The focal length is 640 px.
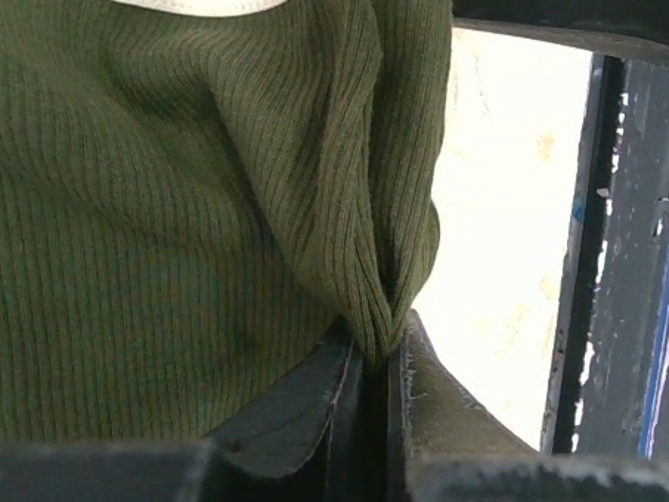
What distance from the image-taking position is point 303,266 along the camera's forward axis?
12.7 centimetres

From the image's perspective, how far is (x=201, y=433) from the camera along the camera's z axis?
0.16 meters

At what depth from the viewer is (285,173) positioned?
13.0 cm

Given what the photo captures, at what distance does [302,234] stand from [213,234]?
0.02 meters

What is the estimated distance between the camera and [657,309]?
0.975 ft

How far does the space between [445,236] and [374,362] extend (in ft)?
0.36

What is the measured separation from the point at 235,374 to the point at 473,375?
0.355ft

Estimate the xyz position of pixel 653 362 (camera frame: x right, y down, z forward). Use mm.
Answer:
(159, 56, 303)

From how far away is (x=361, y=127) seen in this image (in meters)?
0.13

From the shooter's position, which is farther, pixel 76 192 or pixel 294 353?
pixel 294 353

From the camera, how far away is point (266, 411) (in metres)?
0.09

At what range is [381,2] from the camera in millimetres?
130

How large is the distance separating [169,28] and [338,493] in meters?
0.10

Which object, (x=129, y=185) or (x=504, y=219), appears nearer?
(x=129, y=185)

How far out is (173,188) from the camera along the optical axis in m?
0.14

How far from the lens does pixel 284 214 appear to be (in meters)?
0.13

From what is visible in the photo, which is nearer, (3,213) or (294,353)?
(3,213)

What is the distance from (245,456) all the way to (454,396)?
0.03m

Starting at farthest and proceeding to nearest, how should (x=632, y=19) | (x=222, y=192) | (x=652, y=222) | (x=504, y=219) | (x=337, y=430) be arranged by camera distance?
(x=652, y=222) > (x=504, y=219) > (x=222, y=192) > (x=632, y=19) > (x=337, y=430)

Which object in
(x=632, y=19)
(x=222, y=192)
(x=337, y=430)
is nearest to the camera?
(x=337, y=430)

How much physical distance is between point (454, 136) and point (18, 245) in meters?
0.13

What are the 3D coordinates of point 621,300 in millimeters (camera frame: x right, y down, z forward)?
(131, 23, 279)

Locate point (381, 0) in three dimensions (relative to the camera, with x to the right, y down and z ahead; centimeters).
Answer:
(1.0, -5.2, 13.0)
